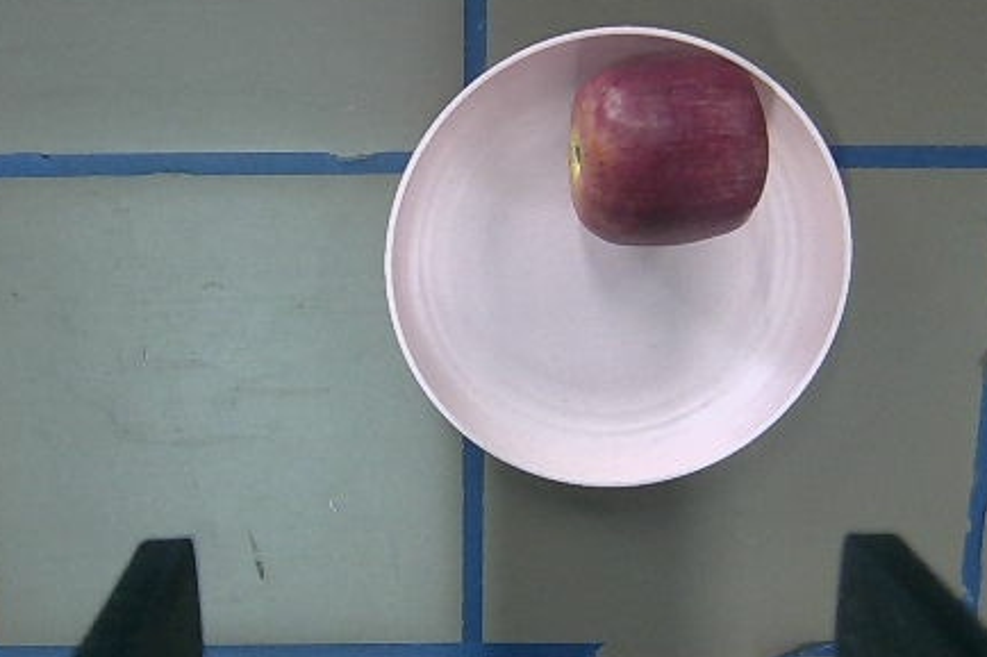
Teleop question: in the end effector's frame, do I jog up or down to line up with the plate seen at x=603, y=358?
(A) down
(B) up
A
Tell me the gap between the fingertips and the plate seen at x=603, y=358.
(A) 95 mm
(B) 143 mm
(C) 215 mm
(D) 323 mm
D
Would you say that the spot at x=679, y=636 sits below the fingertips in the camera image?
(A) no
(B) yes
B
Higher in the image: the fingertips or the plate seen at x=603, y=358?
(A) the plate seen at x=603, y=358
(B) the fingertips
A
